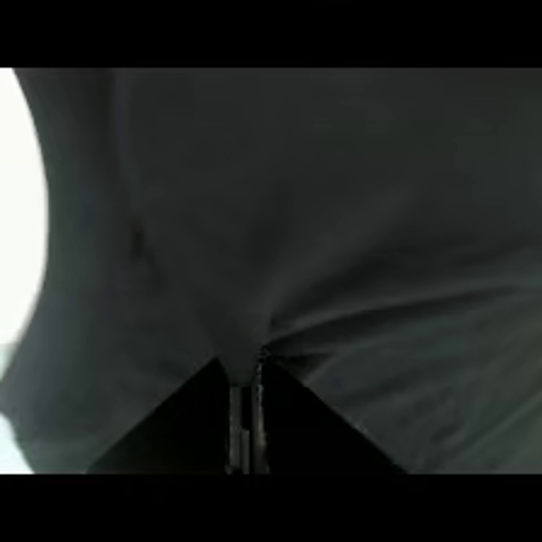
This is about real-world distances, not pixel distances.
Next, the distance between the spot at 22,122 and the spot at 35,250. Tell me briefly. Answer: approx 4.0 centimetres
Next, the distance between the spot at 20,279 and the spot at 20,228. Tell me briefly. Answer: approx 1.8 centimetres
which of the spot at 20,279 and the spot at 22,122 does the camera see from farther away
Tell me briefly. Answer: The spot at 20,279 is further.
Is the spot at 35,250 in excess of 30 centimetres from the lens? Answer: No.
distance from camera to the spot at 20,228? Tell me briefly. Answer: 17.2 centimetres from the camera.
